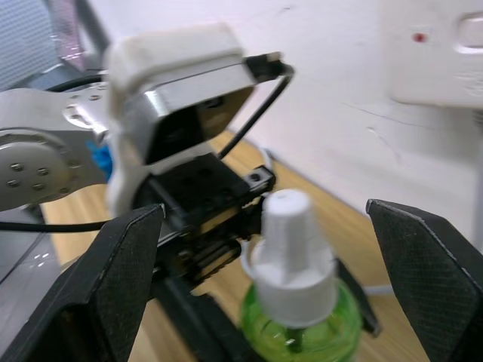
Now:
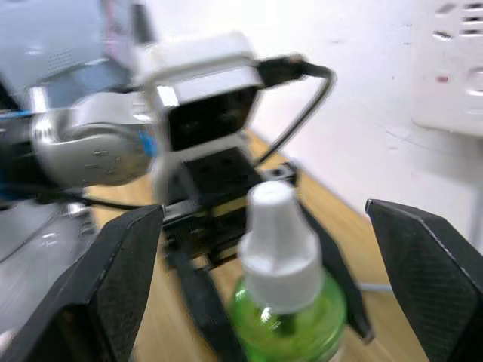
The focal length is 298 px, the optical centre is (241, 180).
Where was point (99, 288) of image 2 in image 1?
on the gripper
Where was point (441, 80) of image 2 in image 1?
[419, 39]
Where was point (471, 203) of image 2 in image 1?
[472, 185]
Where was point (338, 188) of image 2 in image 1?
[318, 178]
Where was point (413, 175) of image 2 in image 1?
[400, 157]
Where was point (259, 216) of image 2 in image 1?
moved
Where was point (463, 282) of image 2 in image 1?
on the gripper
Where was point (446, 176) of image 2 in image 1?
[438, 155]
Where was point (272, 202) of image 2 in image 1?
moved
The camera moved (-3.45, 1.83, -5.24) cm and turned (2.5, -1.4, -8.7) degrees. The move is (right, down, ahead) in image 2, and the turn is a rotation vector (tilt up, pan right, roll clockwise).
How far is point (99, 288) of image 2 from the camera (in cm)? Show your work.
Match in image 1: it moves with the camera, so can't triangulate
Estimated depth ≈ 6.0 cm
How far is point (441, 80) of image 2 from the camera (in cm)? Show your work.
Match in image 1: (419, 39)
Lens distortion: small
With the camera's turn undone = (419, 39) rotated by (-2.5, 1.4, 8.7) degrees = (444, 81)
Parallax in x = 444 − 441 = 3 px, too small to triangulate
Estimated depth ≈ 19.6 cm
